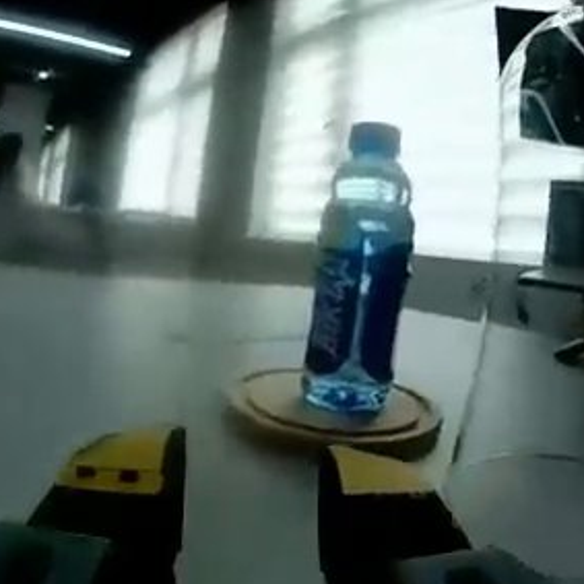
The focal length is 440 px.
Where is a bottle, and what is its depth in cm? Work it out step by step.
Location: (366, 234)
Opposite edges: (317, 262), (410, 273)
Span in the image = sqrt((410 - 317)^2 + (273 - 262)^2) = 94 px
True span ≈ 6.6 cm
Distance from the camera = focal length * true span / span in the image = 440 * 6.6 / 94 = 30.9 cm
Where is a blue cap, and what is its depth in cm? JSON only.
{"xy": [370, 139], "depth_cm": 30.1}
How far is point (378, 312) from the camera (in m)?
0.289
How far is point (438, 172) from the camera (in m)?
1.593
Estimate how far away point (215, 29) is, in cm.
314.3
